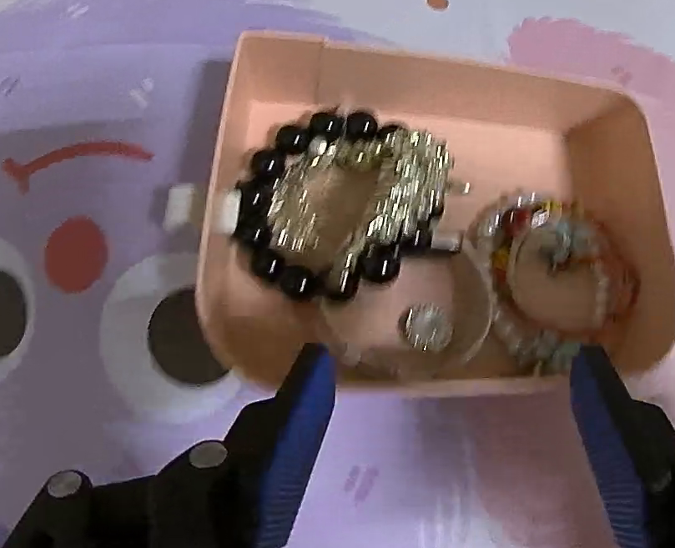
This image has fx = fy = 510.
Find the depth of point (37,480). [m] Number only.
0.182
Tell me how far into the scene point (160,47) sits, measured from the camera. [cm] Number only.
23.5
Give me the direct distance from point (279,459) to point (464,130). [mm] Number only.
187
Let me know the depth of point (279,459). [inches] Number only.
3.4
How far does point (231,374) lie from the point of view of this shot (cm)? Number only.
19.9
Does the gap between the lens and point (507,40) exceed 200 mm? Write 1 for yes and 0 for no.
1
